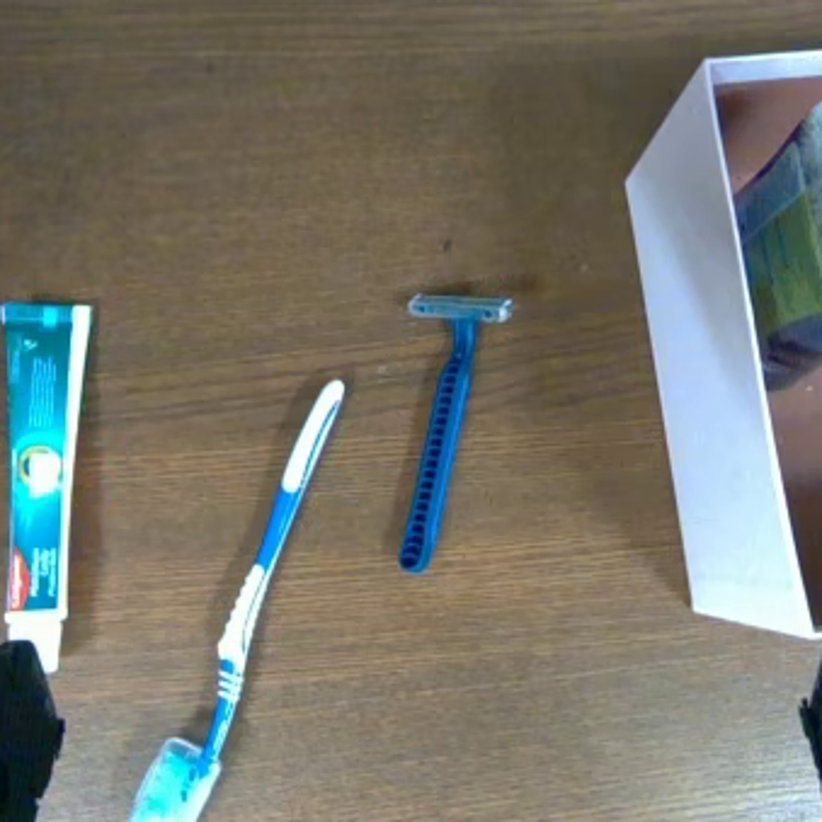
Measured at the fingertips, my distance to the toothbrush located at x=185, y=767 is 9 inches.
To grasp the toothpaste tube, the jaws have to slide left.
Aligning the TCP with the blue razor located at x=466, y=311 requires a shift to the right.
